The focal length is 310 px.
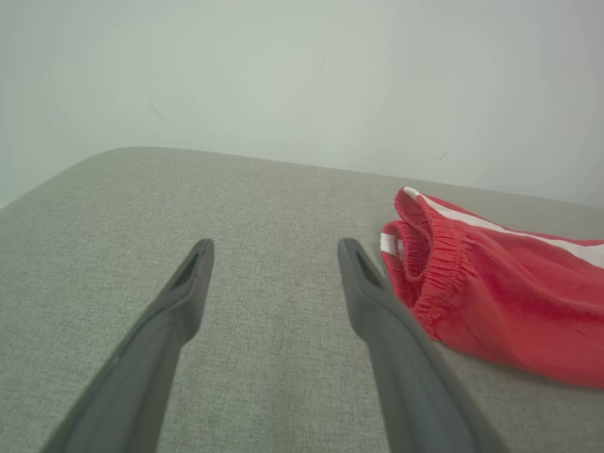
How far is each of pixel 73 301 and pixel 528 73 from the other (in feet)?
2.456

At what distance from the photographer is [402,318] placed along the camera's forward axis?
77 millimetres

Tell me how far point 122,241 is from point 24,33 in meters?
0.593

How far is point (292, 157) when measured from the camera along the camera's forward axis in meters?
0.641

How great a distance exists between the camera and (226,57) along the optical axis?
55.2 cm

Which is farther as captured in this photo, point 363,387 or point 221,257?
point 221,257

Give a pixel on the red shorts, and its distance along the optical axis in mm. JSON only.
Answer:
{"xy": [530, 314], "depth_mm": 223}

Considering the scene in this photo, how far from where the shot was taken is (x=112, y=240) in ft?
0.847

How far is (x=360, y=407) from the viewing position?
178mm

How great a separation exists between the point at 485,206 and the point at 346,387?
13.12 inches

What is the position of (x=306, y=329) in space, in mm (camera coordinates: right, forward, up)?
(3, 213, -73)

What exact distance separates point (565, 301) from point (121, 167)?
0.485m

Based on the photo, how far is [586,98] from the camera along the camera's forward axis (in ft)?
1.929

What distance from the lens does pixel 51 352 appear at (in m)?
0.169

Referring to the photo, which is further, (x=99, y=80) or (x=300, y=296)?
(x=99, y=80)

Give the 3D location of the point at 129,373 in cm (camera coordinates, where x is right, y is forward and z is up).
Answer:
(-3.5, 5.7, -3.0)

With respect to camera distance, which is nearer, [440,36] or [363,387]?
[363,387]

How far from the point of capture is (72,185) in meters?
0.345
